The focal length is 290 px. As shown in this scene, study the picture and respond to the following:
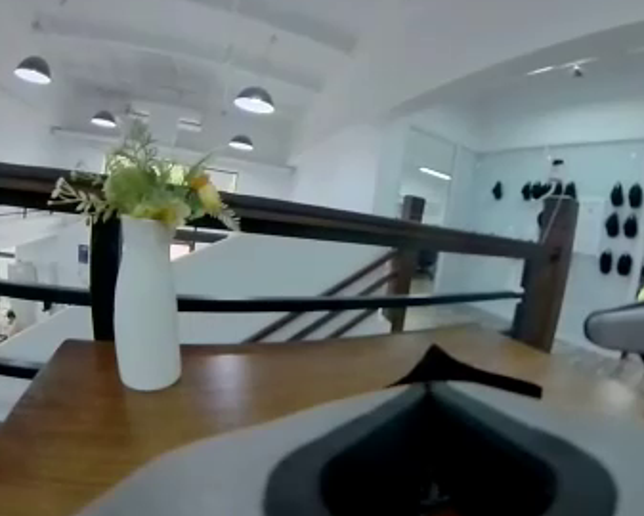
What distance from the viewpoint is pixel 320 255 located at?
222.8cm

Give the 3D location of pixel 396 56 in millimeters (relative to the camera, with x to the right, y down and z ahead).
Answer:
(704, -2276, 2749)

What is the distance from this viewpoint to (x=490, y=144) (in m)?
3.783

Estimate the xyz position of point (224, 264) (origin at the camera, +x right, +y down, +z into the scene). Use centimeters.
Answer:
(-65.1, 4.6, 198.9)

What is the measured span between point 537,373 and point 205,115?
21.607 feet

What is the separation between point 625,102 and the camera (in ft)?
6.017

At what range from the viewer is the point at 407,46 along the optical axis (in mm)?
2552

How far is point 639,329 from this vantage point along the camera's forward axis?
10.8 cm

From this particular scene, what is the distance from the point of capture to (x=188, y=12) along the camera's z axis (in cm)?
324.1

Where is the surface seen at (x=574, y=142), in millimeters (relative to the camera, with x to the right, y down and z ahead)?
(3097, -1508, 2546)

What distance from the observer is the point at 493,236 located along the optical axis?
0.981 meters

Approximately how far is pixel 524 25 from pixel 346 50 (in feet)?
10.326

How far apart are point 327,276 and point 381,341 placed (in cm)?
154.1

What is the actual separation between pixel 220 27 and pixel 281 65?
44.12 inches

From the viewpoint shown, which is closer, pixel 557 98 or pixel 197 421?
pixel 197 421

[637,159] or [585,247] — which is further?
[585,247]

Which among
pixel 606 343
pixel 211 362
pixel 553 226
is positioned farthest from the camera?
pixel 553 226

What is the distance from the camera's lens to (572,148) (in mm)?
2648

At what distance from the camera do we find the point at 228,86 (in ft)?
16.006

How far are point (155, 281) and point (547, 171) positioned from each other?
4.277 meters

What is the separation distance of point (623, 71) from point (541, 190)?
1.930 meters

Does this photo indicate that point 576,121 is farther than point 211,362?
Yes

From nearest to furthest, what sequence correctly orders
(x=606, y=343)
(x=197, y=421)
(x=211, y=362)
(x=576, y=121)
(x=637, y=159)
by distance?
(x=606, y=343), (x=197, y=421), (x=211, y=362), (x=637, y=159), (x=576, y=121)
